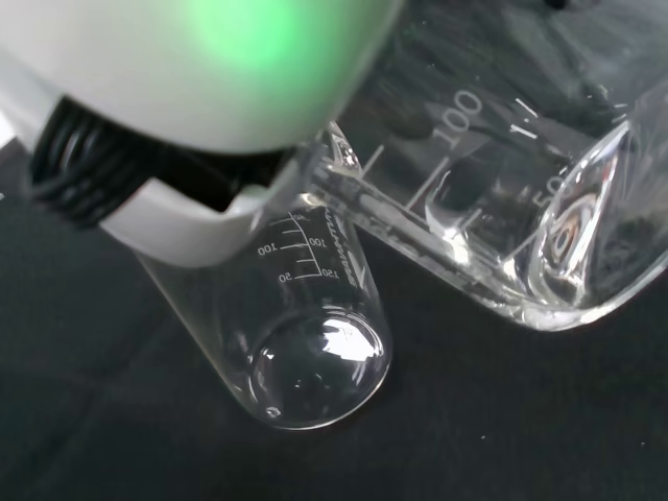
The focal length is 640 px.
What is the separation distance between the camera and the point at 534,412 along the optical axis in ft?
0.654

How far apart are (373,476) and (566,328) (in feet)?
0.268

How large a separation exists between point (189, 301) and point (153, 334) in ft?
0.275

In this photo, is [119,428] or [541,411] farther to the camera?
[119,428]

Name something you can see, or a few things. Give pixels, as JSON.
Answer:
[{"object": "standing beaker", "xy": [304, 334]}, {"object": "tilted beaker", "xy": [501, 176]}]

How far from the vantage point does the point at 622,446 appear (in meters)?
0.184

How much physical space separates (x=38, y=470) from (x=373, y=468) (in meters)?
0.131

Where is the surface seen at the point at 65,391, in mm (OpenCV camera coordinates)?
(-113, 59, 268)

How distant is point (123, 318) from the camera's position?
291 mm

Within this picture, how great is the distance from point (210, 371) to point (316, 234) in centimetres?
7.0

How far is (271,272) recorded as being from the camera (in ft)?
0.777

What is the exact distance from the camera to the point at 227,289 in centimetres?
22.3

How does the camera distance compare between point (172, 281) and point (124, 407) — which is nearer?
point (172, 281)

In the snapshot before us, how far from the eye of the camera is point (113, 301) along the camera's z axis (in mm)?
303

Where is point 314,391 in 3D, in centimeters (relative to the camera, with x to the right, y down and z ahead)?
(-0.8, 5.0, 22.8)

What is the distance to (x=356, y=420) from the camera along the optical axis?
21.6cm

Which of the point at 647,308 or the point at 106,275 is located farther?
the point at 106,275

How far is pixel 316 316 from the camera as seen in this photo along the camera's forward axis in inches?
9.71
